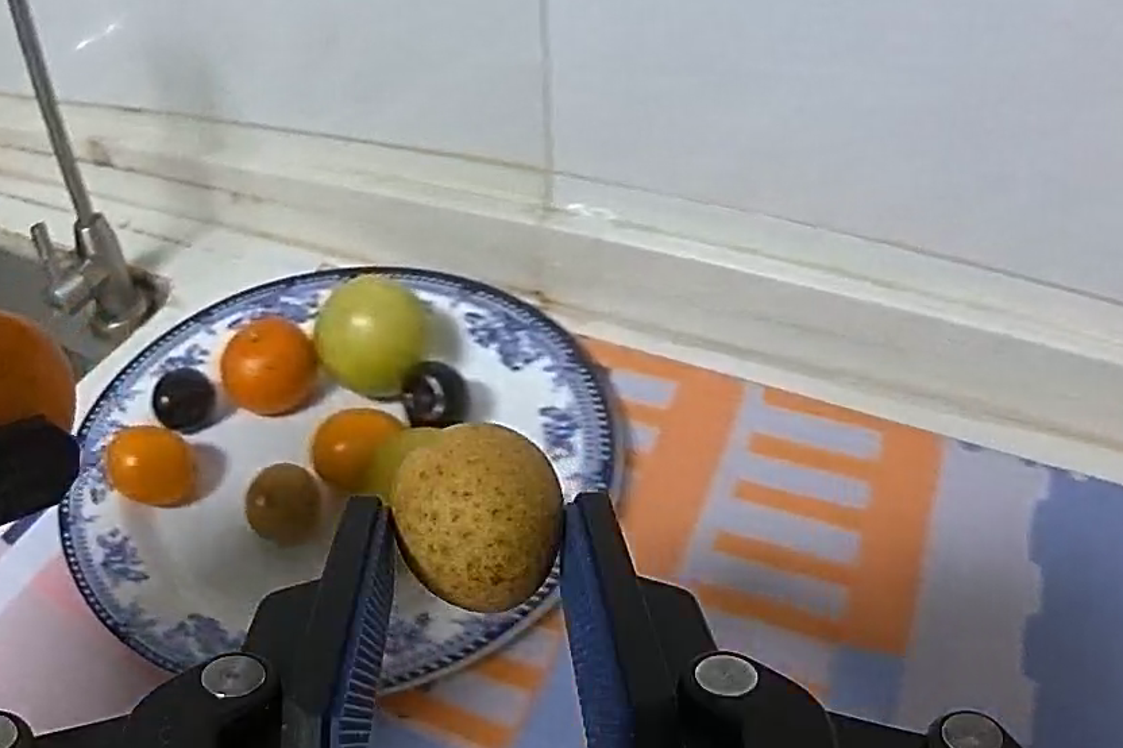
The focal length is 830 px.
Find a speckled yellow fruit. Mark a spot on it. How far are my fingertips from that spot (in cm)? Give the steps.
Where the fingertips would meet: at (483, 524), depth ≈ 12.9 cm
Speckled yellow fruit: at (474, 501), depth ≈ 11.2 cm
Ahead = object depth - fingertip depth = 11.2 - 12.9 = -1.7 cm
Right of the fingertips ≈ -0.1 cm
Down from the fingertips ≈ -0.8 cm
Straight-line distance = sqrt(ahead^2 + right^2 + down^2) = sqrt((-1.7)^2 + (-0.1)^2 + (-0.8)^2) = 1.9 cm
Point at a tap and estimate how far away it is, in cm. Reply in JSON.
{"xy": [99, 282], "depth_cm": 41.0}
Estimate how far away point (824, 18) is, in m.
0.272
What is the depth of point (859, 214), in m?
0.310
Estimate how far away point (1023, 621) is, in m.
0.229
